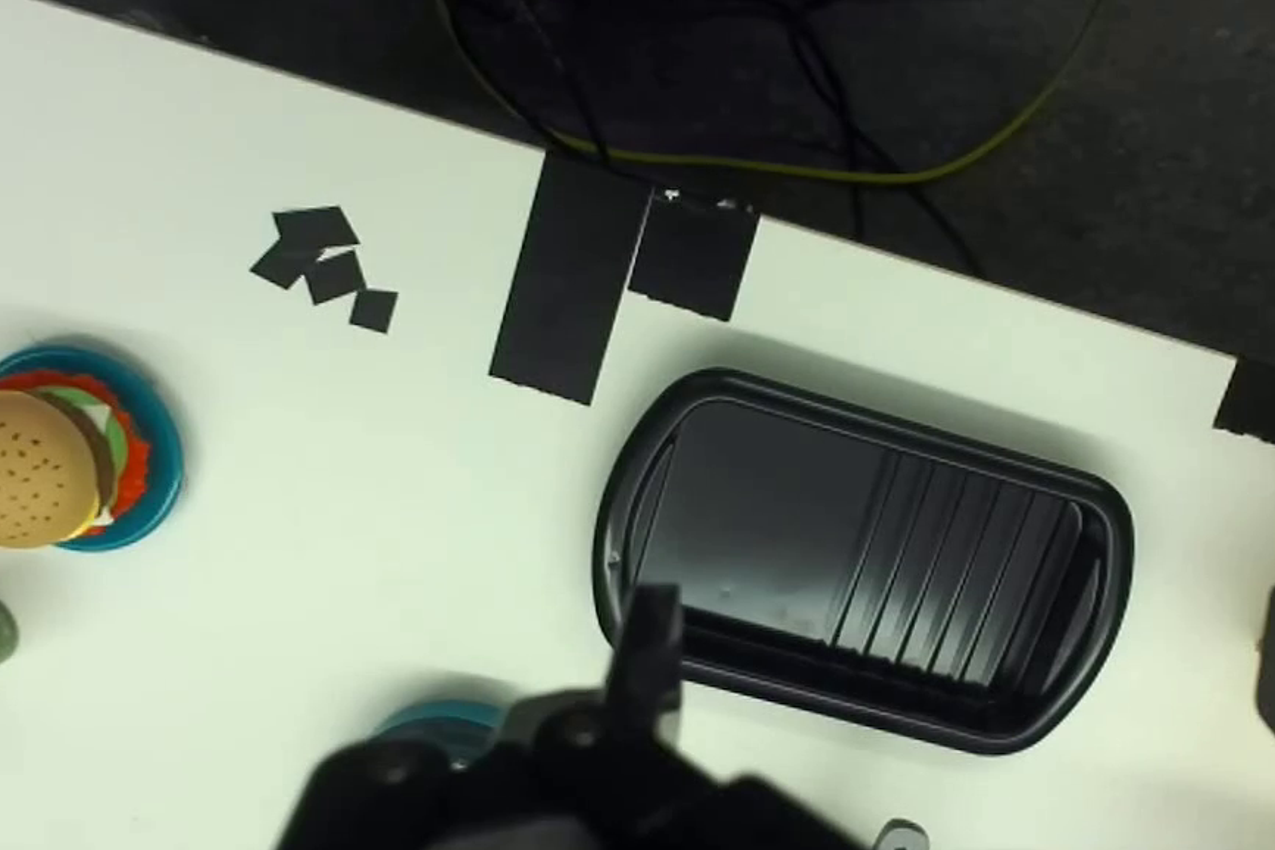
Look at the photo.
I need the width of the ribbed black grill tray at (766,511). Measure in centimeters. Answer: About 15.1 cm.
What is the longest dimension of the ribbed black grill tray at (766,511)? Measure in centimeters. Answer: About 25.7 cm.
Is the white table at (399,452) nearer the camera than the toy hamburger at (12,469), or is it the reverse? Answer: The toy hamburger.
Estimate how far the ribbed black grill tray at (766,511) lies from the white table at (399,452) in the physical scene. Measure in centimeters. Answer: About 17.9 cm.
